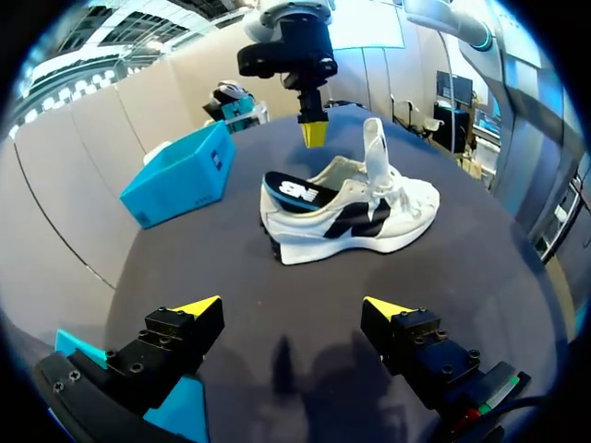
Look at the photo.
Question: How far from the camera would you say pixel (184,243) is in cm?
Answer: About 39.1 centimetres

Question: Would pixel (182,199) be farther from the viewpoint than pixel (267,168)?
Answer: No

Question: Pixel (272,109) is how far from the camera in cm?
Answer: About 206.3 centimetres

Question: Check if pixel (279,106) is closer to camera than pixel (205,372).
Answer: No

Question: does pixel (381,127) sit further than 9 centimetres away from the lens
Answer: Yes

Question: Measure pixel (272,109) to pixel (184,243), straight line. Use cm.
Answer: About 222.2 centimetres

Question: Checking: how far is pixel (182,199) from pixel (381,127) in cm?
Answer: About 47.1 centimetres

Question: What's the straight distance from pixel (279,106) over to pixel (267,168) in cm?
Answer: About 198.6 centimetres

